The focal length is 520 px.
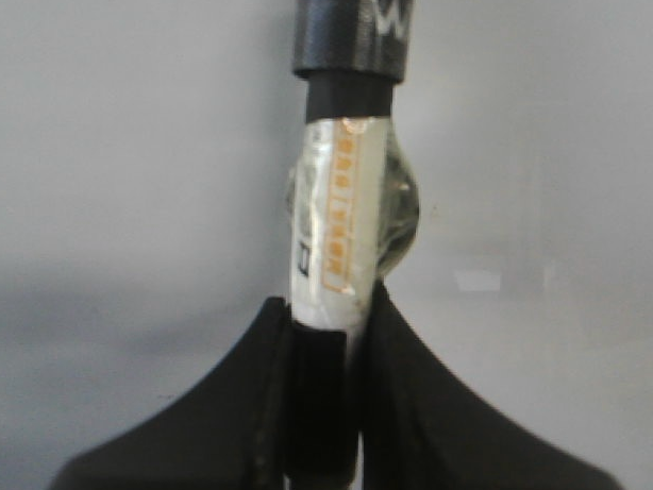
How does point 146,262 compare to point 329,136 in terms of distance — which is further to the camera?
point 146,262

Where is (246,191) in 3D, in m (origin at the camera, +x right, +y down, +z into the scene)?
(-0.027, -0.018, 0.175)

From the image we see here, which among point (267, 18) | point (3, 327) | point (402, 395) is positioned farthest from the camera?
point (3, 327)

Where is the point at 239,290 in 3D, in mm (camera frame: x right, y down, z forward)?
(-31, 16, 185)

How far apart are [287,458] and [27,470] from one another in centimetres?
13.8

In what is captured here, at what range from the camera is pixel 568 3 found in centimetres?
15.0

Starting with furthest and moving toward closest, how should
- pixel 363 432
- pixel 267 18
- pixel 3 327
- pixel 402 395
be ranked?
pixel 3 327 > pixel 267 18 > pixel 363 432 > pixel 402 395

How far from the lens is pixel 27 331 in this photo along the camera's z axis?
0.592ft

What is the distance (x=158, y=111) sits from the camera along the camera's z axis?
16.3cm

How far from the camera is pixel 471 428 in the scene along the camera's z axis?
0.072m

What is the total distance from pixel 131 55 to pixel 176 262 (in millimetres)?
67

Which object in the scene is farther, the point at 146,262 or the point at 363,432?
the point at 146,262

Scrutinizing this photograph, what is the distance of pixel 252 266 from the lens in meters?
0.184

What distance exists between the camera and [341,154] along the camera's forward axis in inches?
3.80

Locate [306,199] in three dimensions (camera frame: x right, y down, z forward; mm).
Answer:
(-4, -9, 100)

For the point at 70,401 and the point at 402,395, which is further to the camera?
the point at 70,401

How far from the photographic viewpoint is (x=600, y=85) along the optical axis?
15.6 cm

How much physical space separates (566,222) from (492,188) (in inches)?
1.10

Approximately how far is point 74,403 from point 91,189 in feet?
0.257

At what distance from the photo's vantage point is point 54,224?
170 mm

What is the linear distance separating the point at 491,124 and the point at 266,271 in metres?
0.090

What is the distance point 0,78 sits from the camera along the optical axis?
156 millimetres

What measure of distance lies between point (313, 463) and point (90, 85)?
126 millimetres
